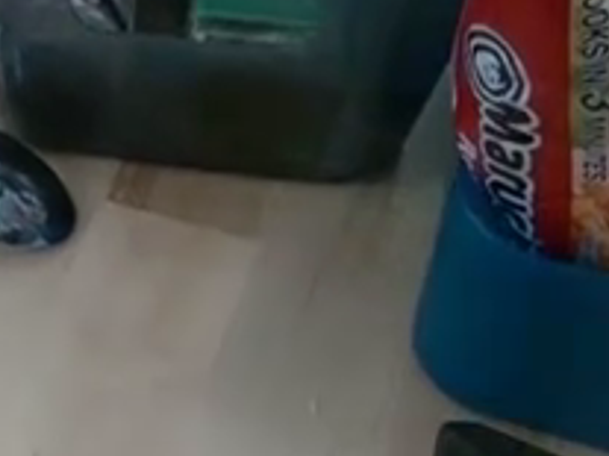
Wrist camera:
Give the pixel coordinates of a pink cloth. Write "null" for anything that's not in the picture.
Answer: null
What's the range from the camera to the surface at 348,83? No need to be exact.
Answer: roughly 244 mm
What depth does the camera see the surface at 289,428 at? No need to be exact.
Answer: roughly 230 mm
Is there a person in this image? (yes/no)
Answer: no
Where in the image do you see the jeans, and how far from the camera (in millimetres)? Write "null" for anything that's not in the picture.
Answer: null
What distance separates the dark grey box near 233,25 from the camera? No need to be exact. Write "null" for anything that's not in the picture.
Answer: roughly 232 mm
